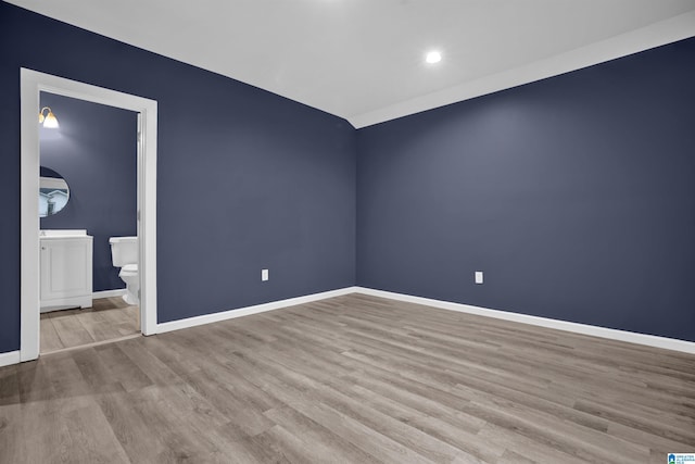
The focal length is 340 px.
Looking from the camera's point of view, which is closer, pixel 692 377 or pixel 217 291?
pixel 692 377

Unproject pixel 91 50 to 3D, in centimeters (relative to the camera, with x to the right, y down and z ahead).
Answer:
(-198, -141, 261)

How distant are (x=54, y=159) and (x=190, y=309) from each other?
2814 mm

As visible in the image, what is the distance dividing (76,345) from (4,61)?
2.09 m

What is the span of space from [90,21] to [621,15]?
3.88m

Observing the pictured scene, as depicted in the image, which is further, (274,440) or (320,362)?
(320,362)

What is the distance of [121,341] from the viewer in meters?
2.74

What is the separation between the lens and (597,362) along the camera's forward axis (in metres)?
2.32

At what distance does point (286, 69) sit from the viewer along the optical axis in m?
3.29

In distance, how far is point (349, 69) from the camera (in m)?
3.30

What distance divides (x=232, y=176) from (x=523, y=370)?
10.1ft

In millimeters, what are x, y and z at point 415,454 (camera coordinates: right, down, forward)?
(279, 917, 1384)

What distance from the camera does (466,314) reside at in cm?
363

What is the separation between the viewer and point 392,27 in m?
2.60

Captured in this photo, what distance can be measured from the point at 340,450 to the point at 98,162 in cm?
481

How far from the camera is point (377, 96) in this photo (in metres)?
4.01

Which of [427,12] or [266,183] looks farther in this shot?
[266,183]

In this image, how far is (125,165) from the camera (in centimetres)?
466

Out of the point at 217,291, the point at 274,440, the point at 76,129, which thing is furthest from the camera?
the point at 76,129

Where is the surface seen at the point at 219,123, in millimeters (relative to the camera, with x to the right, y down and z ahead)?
(-1287, -1095, 3389)

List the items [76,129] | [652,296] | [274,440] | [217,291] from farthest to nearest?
[76,129], [217,291], [652,296], [274,440]

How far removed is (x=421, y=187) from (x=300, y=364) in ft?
8.72

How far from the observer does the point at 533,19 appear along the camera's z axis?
2.47 m
